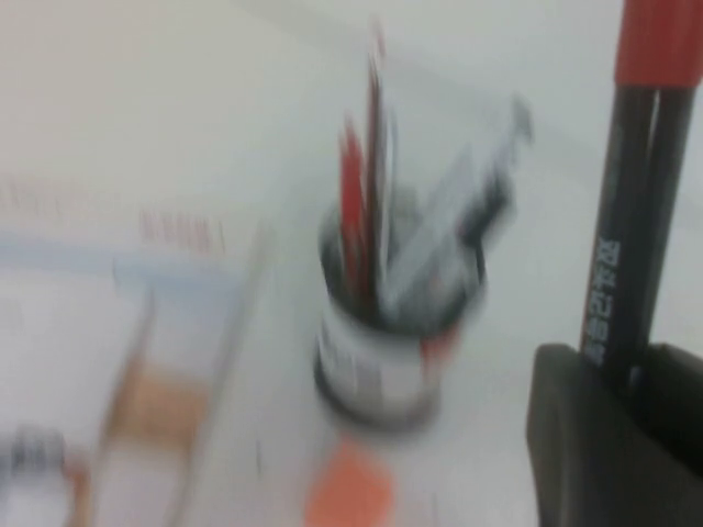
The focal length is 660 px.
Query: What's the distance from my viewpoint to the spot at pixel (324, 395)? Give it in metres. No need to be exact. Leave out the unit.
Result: 0.40
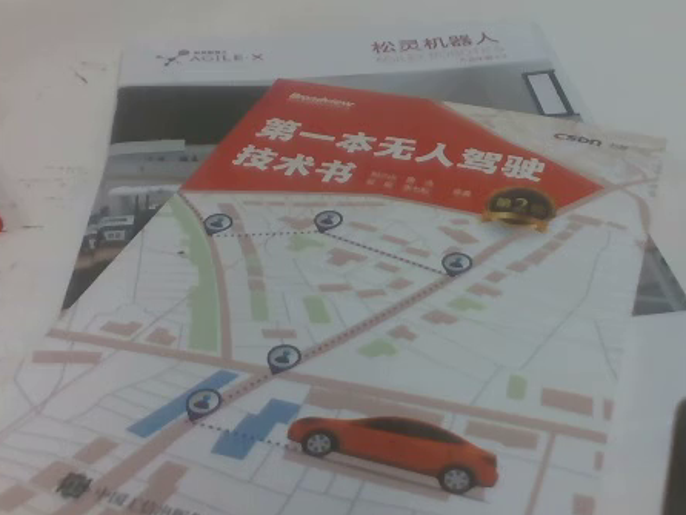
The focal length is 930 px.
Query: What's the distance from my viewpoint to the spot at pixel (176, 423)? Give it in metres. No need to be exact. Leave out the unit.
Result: 0.28
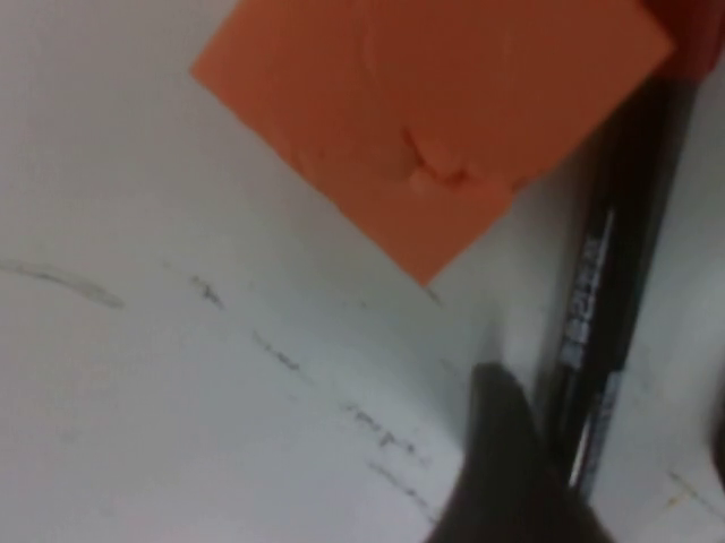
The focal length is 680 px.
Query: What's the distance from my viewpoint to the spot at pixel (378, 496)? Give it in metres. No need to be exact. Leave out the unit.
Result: 0.14
